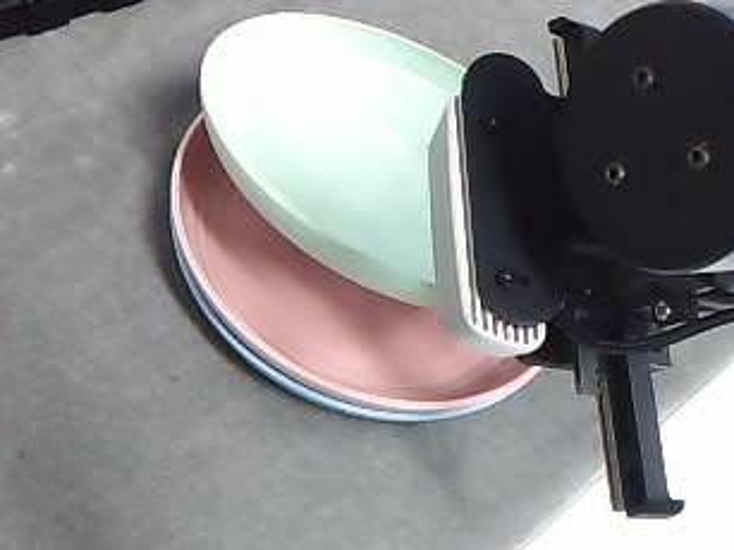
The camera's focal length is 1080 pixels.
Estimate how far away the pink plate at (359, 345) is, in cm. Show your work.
Actual span ≈ 16.0 cm
Opposite edges: (171, 192), (457, 408)
Apparent span = √((457 - 171)² + (408 - 192)²) = 358 px
Distance from the camera = focal length × actual span / apparent span = 1080 × 16.0 / 358 = 48.3 cm
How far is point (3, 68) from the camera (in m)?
0.547
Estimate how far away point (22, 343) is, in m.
0.460
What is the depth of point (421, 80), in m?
0.547
